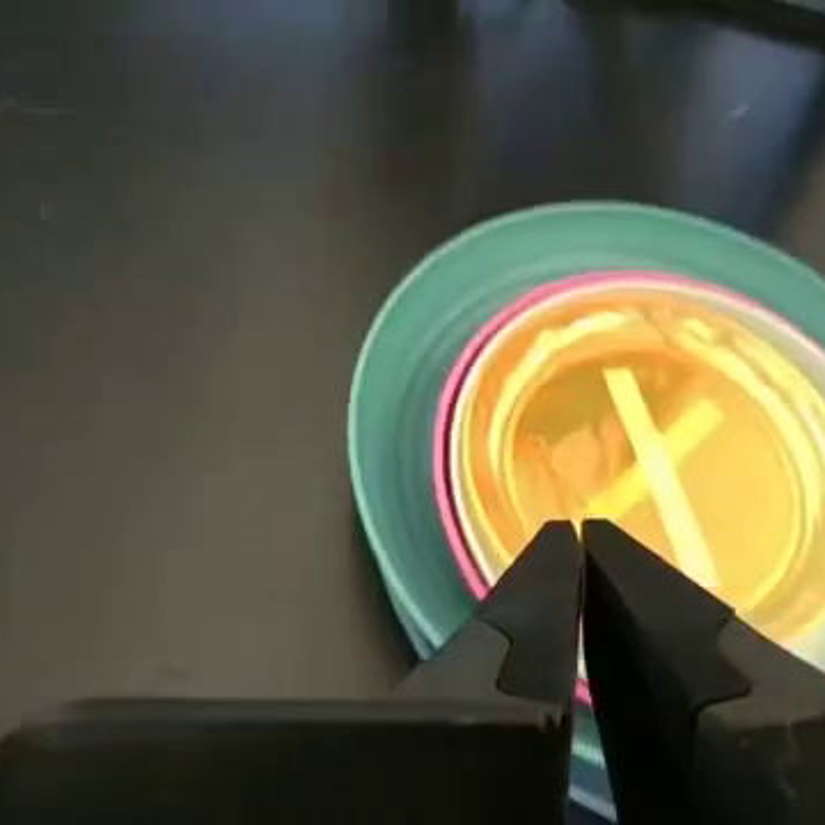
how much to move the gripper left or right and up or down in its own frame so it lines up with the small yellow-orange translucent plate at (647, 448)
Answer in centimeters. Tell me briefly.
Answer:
Move 4.7 centimeters to the right and 5.8 centimeters down.
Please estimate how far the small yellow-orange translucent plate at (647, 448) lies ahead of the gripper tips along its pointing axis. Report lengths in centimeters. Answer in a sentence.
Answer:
Measured along the approach axis, the fingertips are short of the small yellow-orange translucent plate at (647, 448) by 18.3 centimeters.
